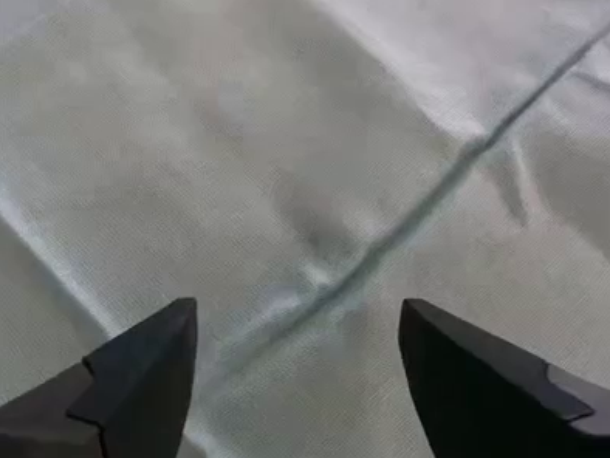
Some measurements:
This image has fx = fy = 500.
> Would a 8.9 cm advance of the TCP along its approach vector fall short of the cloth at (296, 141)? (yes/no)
no
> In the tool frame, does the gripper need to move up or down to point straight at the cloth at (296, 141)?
up
